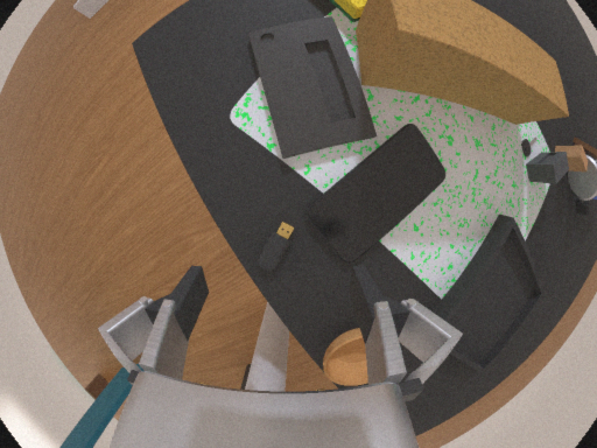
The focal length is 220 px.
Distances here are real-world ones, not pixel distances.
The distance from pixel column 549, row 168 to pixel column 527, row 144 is 5 cm.
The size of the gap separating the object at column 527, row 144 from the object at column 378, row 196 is 17 cm.
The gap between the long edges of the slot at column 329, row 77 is 2 cm.
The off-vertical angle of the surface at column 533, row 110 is 0 deg.
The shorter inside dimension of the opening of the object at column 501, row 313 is 16 cm.
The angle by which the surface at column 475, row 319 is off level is 0 deg.
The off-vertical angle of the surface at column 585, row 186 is 0 deg.
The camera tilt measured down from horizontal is 79 deg.
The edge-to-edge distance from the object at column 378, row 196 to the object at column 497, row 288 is 11 cm.
